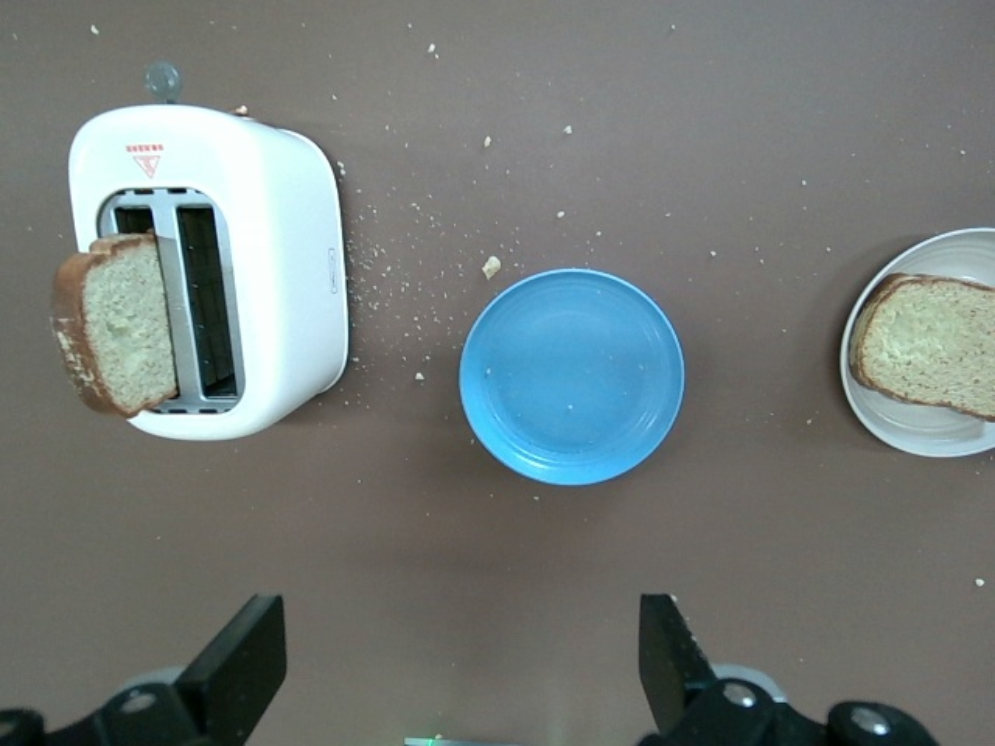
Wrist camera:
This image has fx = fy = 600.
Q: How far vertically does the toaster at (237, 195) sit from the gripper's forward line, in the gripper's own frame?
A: Up: 16.0 cm.
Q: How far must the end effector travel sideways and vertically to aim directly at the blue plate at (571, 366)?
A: Right: 7.2 cm / up: 4.1 cm.
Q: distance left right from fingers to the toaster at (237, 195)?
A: Left: 15.8 cm.
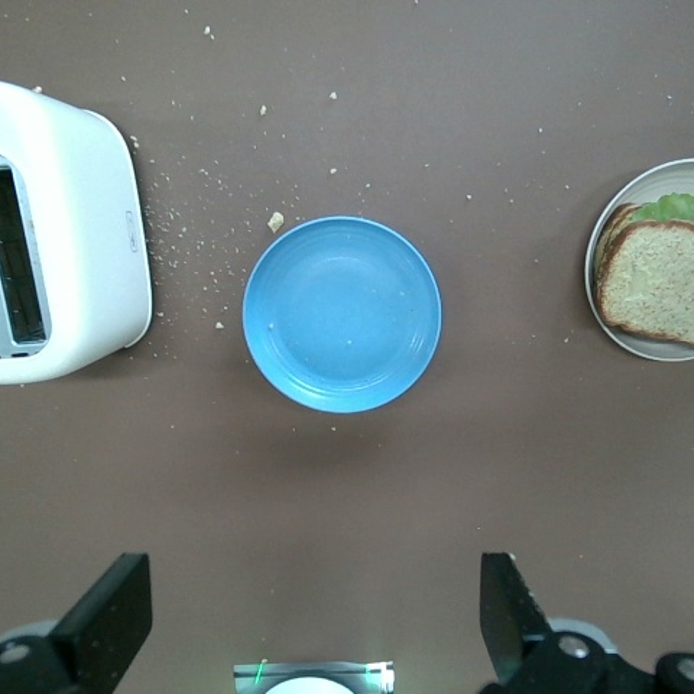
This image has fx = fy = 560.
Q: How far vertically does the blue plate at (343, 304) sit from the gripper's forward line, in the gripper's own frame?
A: Up: 7.6 cm.
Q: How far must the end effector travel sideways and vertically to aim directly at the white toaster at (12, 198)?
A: Left: 24.5 cm / up: 15.5 cm.
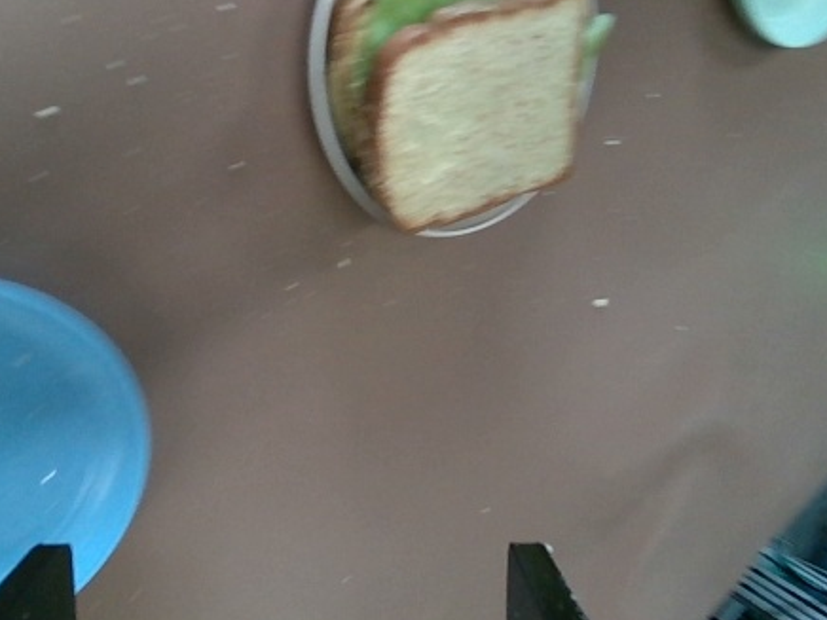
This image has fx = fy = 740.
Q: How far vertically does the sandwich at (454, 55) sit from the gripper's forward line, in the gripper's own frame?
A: Up: 15.4 cm.
